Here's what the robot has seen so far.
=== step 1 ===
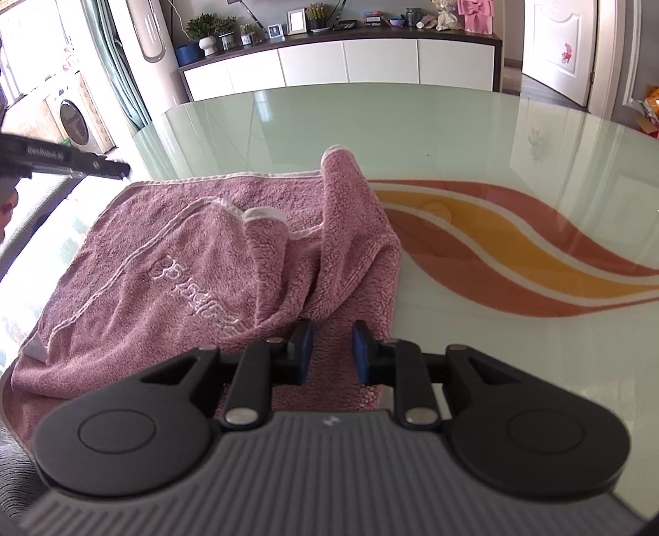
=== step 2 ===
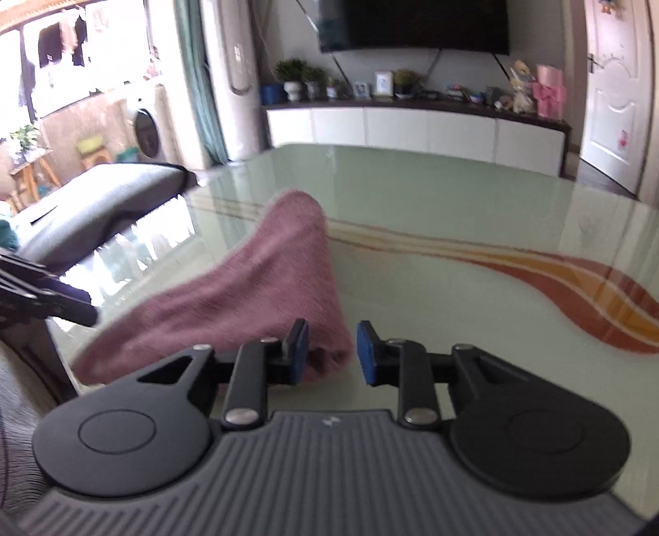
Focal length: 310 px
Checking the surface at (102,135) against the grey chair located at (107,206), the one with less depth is the grey chair located at (107,206).
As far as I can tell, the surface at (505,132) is 49.3 inches from the camera.
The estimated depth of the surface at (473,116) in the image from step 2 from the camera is 51.2 inches.
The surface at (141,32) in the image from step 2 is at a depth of 86.5 inches.
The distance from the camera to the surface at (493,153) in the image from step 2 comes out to 53.0 inches.
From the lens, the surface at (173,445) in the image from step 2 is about 1.8 inches away.
